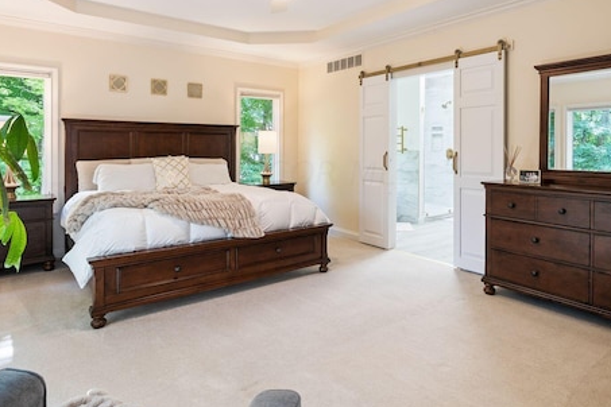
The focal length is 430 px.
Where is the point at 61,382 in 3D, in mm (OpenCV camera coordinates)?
(-1285, 936, 2453)

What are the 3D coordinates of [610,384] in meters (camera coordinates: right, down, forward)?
(1.61, 0.95, 2.28)

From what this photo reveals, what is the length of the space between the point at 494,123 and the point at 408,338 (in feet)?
7.56

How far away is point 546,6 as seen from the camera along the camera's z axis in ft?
11.7

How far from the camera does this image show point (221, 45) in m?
5.60

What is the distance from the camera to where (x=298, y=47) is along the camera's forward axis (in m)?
5.65

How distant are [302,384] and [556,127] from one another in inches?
115

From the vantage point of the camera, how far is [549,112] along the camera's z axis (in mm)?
3576

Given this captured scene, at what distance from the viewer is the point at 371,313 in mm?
3335

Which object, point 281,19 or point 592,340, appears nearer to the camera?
point 592,340

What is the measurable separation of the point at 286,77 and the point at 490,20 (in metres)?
3.26

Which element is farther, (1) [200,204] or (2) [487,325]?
(1) [200,204]

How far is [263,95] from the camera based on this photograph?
20.9ft

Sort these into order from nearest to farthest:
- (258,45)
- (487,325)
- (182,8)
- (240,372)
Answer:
(240,372) < (487,325) < (182,8) < (258,45)

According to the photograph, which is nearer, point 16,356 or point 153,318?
point 16,356

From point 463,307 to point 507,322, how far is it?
0.37 metres

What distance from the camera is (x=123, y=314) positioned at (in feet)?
11.1

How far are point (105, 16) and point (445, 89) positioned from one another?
17.4ft

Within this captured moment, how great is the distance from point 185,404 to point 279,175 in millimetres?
4606

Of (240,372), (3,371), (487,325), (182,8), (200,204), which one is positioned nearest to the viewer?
(3,371)

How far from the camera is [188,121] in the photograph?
225 inches

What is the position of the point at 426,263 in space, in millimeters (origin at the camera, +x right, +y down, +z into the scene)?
(1322, 641, 4702)

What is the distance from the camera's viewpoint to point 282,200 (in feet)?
13.6
